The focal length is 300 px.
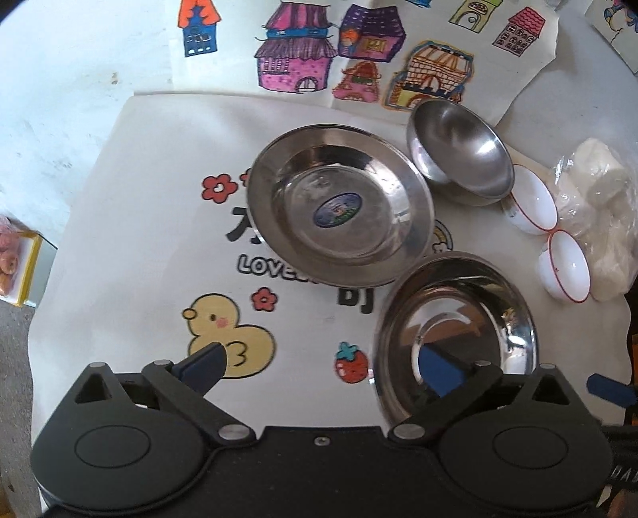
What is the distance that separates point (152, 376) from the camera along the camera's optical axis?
0.256 ft

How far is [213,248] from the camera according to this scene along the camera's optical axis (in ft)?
0.750

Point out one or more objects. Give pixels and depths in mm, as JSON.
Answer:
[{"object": "printed duck", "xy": [231, 339], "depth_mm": 209}, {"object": "flat steel plate", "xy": [339, 207], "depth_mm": 262}, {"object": "deep steel plate", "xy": [459, 315], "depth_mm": 235}]

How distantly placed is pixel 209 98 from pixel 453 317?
0.341 metres

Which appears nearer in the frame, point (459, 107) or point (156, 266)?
point (156, 266)

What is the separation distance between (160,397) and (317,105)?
32.6cm

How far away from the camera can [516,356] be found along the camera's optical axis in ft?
0.731

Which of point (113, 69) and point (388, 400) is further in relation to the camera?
point (113, 69)

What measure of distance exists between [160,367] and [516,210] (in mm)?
337

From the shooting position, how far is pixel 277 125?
0.923 feet

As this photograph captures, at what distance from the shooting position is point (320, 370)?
21.3 cm

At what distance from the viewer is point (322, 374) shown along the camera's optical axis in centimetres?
21.2

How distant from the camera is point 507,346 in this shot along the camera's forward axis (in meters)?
0.230

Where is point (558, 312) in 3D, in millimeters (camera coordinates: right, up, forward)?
(285, -49, 272)

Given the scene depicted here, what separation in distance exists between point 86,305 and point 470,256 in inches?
12.94

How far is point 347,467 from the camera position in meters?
0.048

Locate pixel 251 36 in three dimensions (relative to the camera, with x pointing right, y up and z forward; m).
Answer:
(-0.069, 0.232, 0.219)

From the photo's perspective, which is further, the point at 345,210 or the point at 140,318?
the point at 345,210
